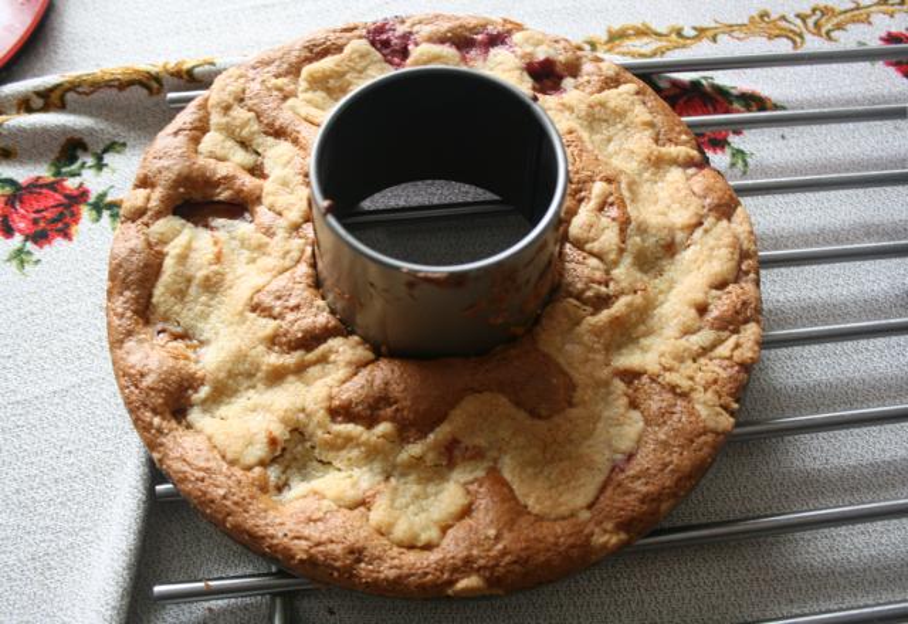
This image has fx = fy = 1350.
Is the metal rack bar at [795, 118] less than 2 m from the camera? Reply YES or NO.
YES
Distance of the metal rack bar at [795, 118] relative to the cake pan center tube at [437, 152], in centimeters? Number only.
20.6
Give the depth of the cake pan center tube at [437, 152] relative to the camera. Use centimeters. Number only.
55.9
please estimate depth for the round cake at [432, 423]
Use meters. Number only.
0.507
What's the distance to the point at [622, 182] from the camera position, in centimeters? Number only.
55.9
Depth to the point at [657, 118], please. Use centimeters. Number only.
58.2
